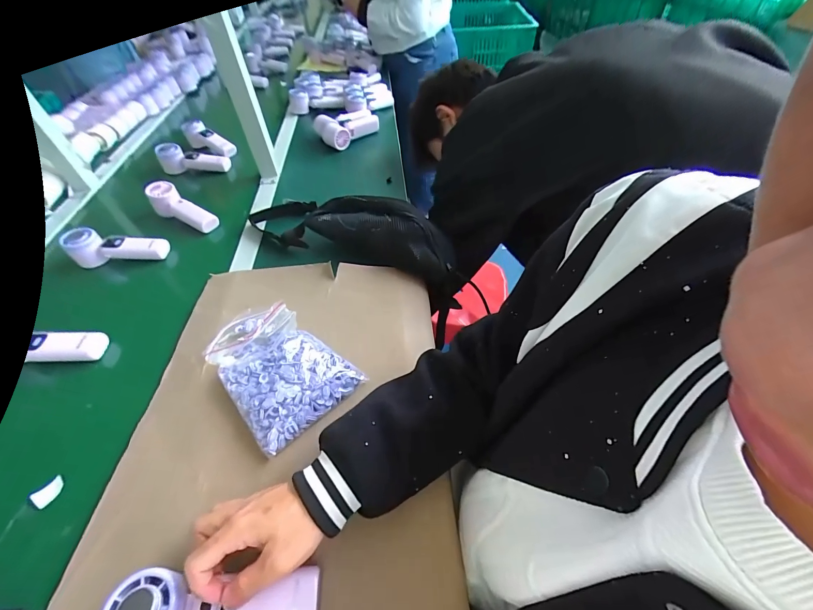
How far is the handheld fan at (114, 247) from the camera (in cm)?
63.9
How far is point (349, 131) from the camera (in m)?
0.920
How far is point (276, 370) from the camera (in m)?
0.444
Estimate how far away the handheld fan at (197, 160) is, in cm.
85.0
